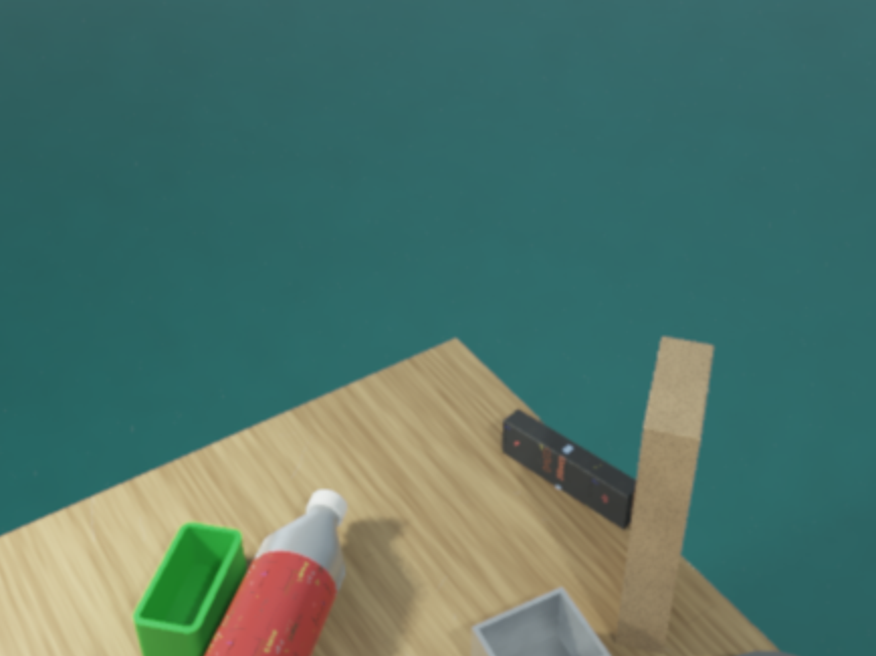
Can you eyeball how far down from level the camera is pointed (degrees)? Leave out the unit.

40

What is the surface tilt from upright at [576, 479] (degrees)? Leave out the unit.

1

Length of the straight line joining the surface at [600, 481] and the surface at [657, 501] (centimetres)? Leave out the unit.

18.1

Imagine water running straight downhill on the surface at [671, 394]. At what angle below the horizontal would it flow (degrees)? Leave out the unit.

0

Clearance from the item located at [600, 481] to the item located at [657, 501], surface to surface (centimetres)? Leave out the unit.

1.9

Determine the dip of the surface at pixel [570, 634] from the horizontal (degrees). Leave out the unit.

89

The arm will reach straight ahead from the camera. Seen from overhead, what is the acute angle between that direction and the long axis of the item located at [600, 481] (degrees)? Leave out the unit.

47

